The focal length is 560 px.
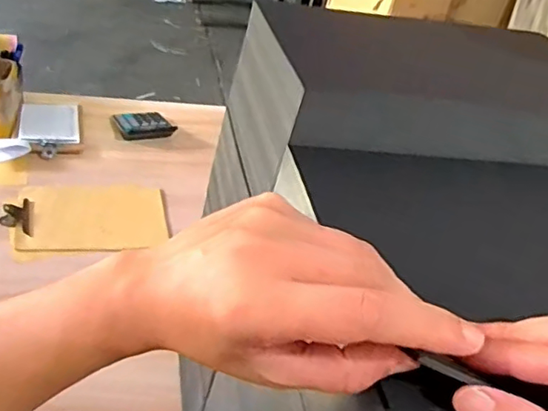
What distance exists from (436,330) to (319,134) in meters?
0.22

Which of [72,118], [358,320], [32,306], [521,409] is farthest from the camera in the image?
[72,118]

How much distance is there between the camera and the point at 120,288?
26.5cm

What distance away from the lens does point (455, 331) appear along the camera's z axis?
0.723 ft

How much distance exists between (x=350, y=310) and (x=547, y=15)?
263.2 centimetres

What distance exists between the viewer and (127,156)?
41.76 inches

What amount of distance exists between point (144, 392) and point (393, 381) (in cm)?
52.9

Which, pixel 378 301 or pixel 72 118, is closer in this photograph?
pixel 378 301

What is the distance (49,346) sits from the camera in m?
0.26

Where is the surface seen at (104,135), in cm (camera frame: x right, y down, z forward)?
(-34.9, -14.5, 109.9)

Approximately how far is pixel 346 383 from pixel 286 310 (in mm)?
55

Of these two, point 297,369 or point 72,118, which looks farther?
point 72,118

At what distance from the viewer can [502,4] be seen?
2.50 metres

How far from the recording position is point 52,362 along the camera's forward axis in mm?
266

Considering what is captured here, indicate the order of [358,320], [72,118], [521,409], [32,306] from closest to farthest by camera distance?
[358,320] → [521,409] → [32,306] → [72,118]

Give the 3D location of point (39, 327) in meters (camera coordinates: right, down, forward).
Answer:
(-0.119, 0.063, 0.267)

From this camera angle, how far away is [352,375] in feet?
0.80

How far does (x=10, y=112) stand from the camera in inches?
40.39

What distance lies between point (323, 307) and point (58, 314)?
0.458ft

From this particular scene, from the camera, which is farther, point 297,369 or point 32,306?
point 32,306

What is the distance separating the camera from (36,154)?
1.00m

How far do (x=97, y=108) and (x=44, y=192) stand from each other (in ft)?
1.02

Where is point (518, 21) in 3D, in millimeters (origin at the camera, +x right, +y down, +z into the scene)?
(952, -749, 2515)
